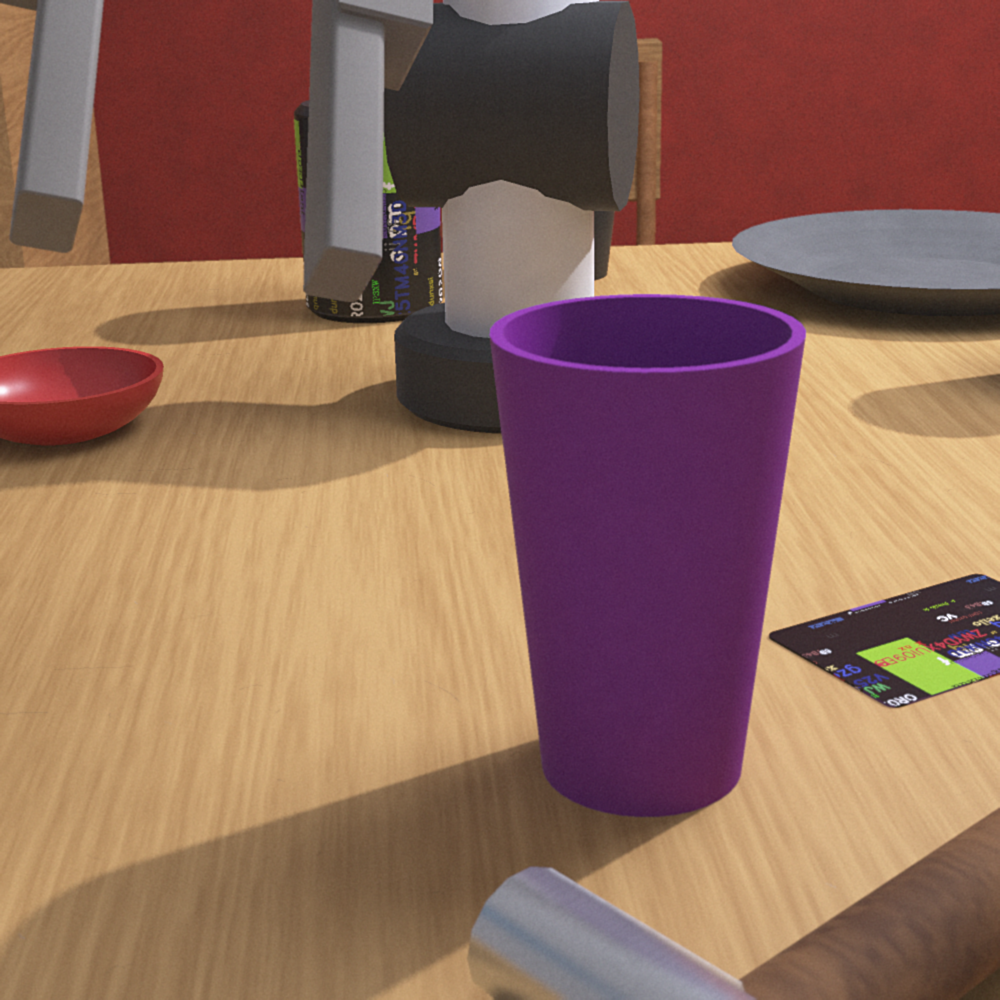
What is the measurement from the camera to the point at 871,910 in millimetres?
292

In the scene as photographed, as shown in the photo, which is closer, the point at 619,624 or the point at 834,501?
the point at 619,624

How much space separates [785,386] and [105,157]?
2634mm

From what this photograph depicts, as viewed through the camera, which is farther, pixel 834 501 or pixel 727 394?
pixel 834 501

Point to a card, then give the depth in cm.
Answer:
(908, 641), 45.5 cm

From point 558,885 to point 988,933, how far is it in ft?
0.266

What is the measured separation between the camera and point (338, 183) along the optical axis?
0.359 meters

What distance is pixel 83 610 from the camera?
19.28 inches

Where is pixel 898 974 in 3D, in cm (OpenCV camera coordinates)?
(7.1, 8.4, 28.1)

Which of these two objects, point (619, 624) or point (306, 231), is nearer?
point (619, 624)

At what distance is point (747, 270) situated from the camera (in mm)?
931

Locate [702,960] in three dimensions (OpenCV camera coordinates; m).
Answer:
(0.036, 0.082, 0.282)

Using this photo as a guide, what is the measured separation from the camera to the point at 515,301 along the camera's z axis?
64.7 centimetres

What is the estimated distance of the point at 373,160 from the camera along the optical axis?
0.365 m

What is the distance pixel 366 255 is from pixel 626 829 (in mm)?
145

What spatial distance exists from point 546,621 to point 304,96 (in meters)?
2.554

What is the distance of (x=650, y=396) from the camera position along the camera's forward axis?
32.5cm

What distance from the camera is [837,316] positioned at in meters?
0.822
